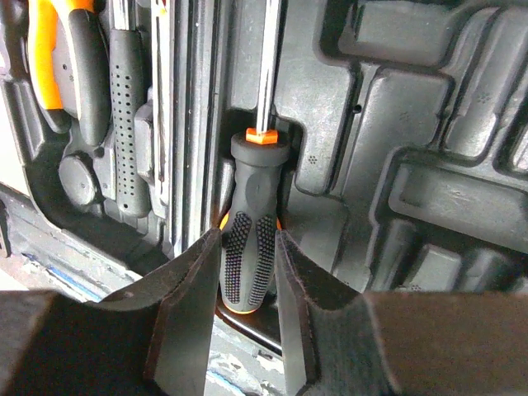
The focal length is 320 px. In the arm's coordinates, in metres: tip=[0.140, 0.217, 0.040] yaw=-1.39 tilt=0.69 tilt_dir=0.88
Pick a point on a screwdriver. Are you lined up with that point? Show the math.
Screwdriver: pixel (250, 224)
Spot straight below the gripper: (247, 237)
Error right in the picture: about 0.005 m
Error up in the picture: about 0.009 m
Picture right, in the arm's axes = (cos(yaw), sin(yaw)) = (cos(-1.39), sin(-1.39)) = (0.180, -0.984)
Picture up, in the arm's axes = (-sin(yaw), cos(yaw)) = (0.984, 0.180)
Move = error right * picture right + error up * picture up = 0.005 * (0.180, -0.984) + 0.009 * (0.984, 0.180) = (0.010, -0.003) m
Goal = tip + move = (0.140, 0.217) + (0.010, -0.003) = (0.150, 0.214) m
Length of the move = sqrt(0.010^2 + (-0.003)^2) = 0.010 m
Lined up (within 0.02 m)? 0.010 < 0.02, so yes
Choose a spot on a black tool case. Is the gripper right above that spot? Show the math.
Black tool case: pixel (400, 101)
Spot straight below the gripper: (247, 237)
Error right in the picture: about 0.057 m
Error up in the picture: about 0.064 m
Picture right, in the arm's axes = (cos(yaw), sin(yaw)) = (cos(-1.39), sin(-1.39)) = (0.180, -0.984)
Picture up, in the arm's axes = (-sin(yaw), cos(yaw)) = (0.984, 0.180)
Move = error right * picture right + error up * picture up = 0.057 * (0.180, -0.984) + 0.064 * (0.984, 0.180) = (0.073, -0.045) m
Goal = tip + move = (0.140, 0.217) + (0.073, -0.045) = (0.213, 0.172) m
Length of the move = sqrt(0.073^2 + (-0.045)^2) = 0.086 m
Lined up (within 0.02 m)? 0.086 >= 0.02, so no
